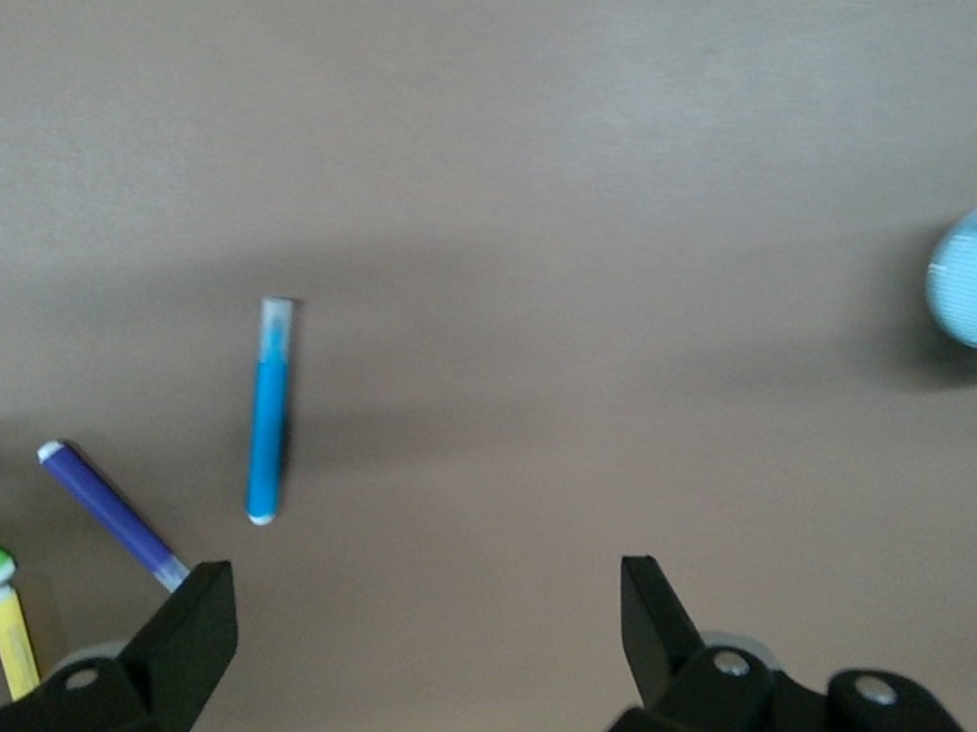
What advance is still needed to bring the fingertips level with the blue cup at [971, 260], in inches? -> approx. 6.6 in
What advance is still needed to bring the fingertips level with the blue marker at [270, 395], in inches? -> approx. 8.0 in
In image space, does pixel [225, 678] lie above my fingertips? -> no
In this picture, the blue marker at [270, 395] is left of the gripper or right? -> left
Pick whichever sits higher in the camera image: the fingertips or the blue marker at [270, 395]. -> the blue marker at [270, 395]
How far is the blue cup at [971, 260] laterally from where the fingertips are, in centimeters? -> right by 26.2 cm
